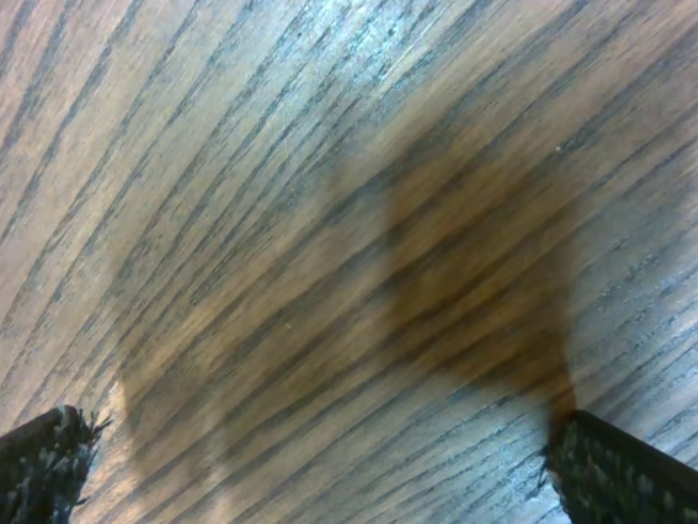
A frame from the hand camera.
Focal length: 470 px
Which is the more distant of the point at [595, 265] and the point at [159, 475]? point at [159, 475]
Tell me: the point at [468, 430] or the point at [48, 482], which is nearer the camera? point at [48, 482]
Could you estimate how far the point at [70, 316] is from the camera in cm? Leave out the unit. 10.9
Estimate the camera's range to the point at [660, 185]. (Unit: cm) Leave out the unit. 8.4
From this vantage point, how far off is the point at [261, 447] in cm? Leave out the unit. 11.1
